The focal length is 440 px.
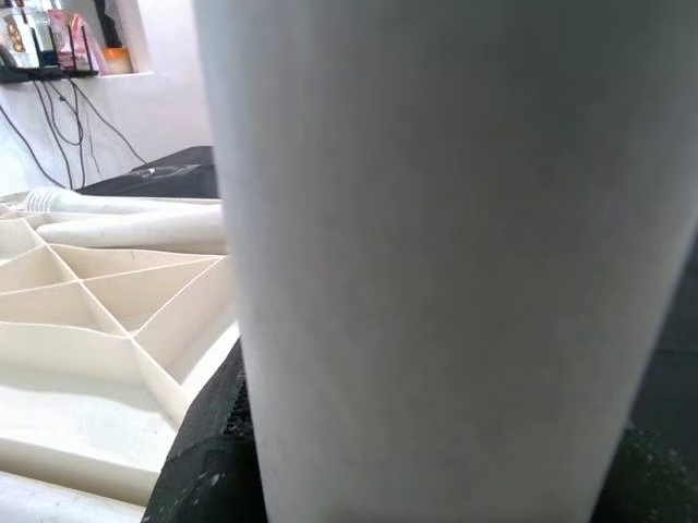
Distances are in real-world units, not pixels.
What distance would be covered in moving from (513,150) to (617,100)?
0.036 ft

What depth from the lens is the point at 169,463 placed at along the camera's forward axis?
0.201ft

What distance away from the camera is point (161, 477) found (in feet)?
0.20

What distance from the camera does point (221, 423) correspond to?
6.3cm

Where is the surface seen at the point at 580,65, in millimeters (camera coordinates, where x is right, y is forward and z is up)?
(22, 41, 18)

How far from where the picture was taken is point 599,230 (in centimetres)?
4.8

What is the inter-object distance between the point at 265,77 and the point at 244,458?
49mm

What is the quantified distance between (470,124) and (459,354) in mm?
26

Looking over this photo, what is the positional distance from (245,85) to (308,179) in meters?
0.01

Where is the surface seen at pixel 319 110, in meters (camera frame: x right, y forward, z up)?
(-0.003, 0.046, 0.015)

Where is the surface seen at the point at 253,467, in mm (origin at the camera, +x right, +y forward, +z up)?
(-13, 61, -29)

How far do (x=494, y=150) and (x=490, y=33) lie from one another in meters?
0.01

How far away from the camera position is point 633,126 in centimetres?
4.4

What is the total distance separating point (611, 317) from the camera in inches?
2.07

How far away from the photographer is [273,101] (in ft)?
0.16

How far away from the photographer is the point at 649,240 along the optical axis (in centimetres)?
5.0

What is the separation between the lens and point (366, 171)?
1.85 inches
